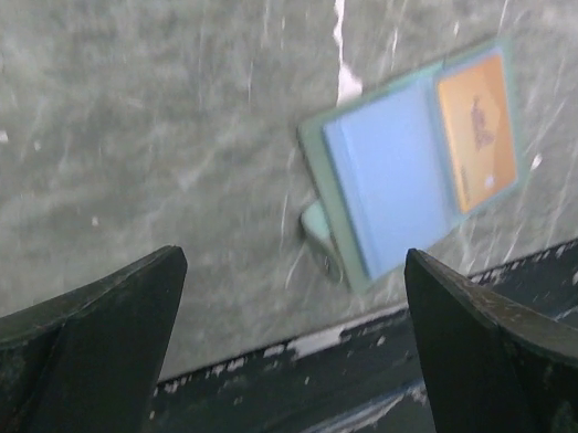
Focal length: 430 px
Distance of the surface at (270, 266) from the lens? Tell me briefly.
It's roughly 22.3 centimetres from the lens.

does the surface at (427, 410) sit closer to the lens than the surface at (259, 340) does
Return a boolean.
false

Tell me the distance from the camera to the card holder at pixel (400, 169). Tell me briefly.
Maybe 23.9 centimetres.

